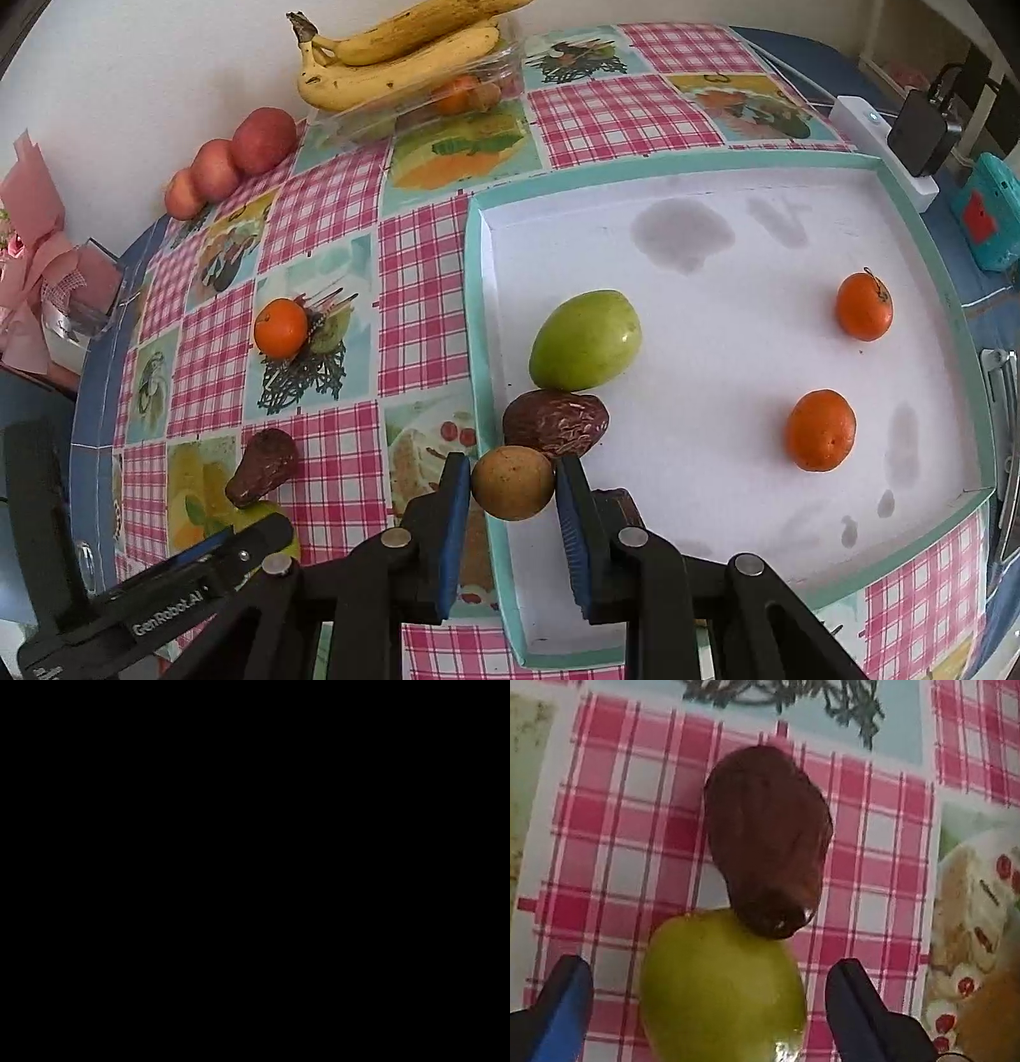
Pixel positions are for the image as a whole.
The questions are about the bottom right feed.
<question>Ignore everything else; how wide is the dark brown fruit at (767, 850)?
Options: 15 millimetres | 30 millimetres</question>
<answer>30 millimetres</answer>
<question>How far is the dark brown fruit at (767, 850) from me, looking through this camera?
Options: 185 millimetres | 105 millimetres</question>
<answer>105 millimetres</answer>
